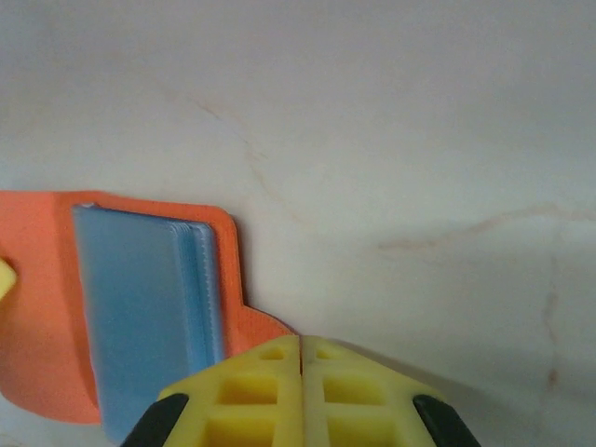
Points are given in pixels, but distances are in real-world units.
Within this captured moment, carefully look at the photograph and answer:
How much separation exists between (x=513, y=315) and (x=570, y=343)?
11mm

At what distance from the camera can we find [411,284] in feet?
0.280

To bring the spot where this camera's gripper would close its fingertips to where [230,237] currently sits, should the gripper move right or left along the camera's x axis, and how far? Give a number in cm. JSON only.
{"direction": "left", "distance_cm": 2.0}

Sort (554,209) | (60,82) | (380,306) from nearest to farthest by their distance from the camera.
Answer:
(554,209)
(380,306)
(60,82)

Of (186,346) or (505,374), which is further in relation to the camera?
(186,346)

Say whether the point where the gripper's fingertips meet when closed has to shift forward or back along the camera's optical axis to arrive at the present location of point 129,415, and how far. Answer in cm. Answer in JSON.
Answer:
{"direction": "forward", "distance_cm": 3.3}

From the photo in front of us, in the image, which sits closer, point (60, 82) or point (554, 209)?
point (554, 209)

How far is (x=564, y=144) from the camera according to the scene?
66mm

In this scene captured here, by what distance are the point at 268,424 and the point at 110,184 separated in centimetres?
11.0

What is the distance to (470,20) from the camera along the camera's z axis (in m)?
0.069

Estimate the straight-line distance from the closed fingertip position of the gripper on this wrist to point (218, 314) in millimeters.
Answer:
28

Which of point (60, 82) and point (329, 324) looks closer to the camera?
point (329, 324)

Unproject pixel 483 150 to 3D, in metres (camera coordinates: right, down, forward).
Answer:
(0.037, -0.015, 0.072)

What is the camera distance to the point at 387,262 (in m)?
0.087

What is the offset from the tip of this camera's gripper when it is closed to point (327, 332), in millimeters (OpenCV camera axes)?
(7, -4, 6)

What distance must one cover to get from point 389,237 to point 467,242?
17 millimetres

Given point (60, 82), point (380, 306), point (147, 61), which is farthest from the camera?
point (60, 82)

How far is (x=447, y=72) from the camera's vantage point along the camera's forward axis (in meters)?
0.073

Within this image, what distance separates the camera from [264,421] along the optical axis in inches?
2.33

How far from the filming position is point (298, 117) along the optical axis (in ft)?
0.300

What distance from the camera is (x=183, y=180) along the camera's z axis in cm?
11.6

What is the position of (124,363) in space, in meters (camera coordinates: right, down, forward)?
(-0.058, 0.047, 0.122)

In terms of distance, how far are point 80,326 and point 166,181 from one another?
0.078 m

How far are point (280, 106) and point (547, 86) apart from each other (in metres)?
0.057

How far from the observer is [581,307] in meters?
0.069

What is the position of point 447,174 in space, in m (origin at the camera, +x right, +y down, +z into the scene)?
(0.032, -0.010, 0.077)

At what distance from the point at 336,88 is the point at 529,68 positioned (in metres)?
0.038
